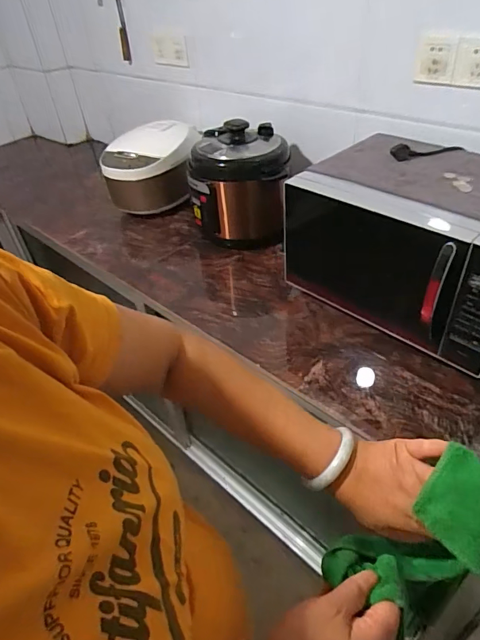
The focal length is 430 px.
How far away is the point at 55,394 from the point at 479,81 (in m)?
0.94

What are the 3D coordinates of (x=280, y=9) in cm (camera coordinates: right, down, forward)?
(11.6, -89.3, 124.4)

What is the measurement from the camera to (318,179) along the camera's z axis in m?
0.83

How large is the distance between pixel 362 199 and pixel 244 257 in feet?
1.52

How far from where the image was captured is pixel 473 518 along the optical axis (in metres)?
0.37

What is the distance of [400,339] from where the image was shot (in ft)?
2.78

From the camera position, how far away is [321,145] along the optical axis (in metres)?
1.22

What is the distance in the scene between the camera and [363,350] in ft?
2.81

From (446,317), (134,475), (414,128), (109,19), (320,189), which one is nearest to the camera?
(134,475)

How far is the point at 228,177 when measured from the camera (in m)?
1.05

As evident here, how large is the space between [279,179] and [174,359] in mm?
682

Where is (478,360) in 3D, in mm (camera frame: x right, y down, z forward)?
(397, 67, 719)

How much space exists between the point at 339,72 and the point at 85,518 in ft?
4.93

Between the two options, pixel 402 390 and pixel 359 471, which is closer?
pixel 359 471

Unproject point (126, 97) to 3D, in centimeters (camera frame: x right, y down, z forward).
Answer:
(-44.3, -86.4, 167.9)

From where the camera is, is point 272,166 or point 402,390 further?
point 272,166

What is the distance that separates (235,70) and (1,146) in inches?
49.59

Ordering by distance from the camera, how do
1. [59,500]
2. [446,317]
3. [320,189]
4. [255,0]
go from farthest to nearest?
1. [255,0]
2. [320,189]
3. [446,317]
4. [59,500]

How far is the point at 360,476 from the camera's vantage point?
1.424ft

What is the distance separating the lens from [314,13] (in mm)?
1201

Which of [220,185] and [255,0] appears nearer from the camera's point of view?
[220,185]

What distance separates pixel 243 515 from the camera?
54.17 inches

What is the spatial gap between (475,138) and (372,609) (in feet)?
2.90
